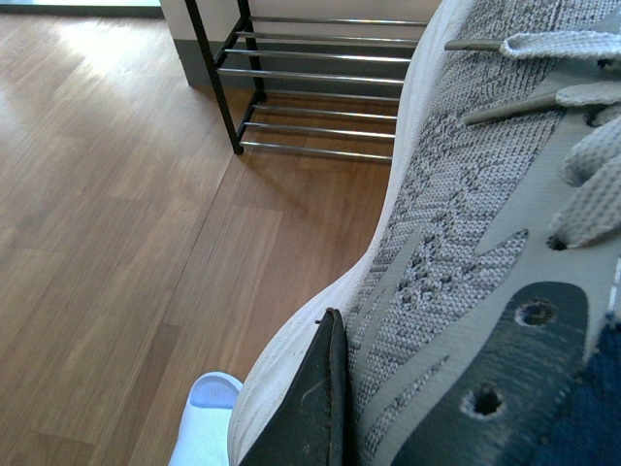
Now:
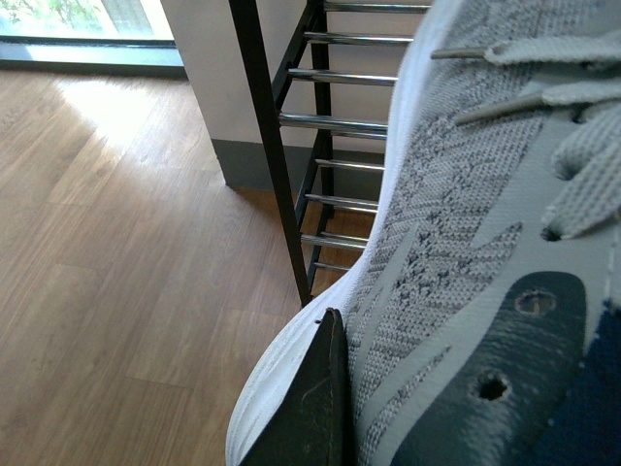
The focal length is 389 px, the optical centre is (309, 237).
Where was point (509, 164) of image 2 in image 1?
moved
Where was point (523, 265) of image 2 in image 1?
moved
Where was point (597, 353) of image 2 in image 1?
on the gripper
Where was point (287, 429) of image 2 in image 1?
on the gripper
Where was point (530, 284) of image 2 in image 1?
on the gripper
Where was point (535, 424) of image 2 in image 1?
on the gripper
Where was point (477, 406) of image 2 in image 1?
on the gripper
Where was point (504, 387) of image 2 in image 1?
on the gripper
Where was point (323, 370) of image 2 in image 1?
on the gripper
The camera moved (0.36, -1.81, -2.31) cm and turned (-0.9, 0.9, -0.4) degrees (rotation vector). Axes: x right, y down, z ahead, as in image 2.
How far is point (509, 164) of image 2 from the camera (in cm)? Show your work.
In image 1: it moved, so can't triangulate
Estimated depth ≈ 7.6 cm
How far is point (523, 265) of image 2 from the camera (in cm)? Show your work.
In image 1: it moved, so can't triangulate
Estimated depth ≈ 6.7 cm
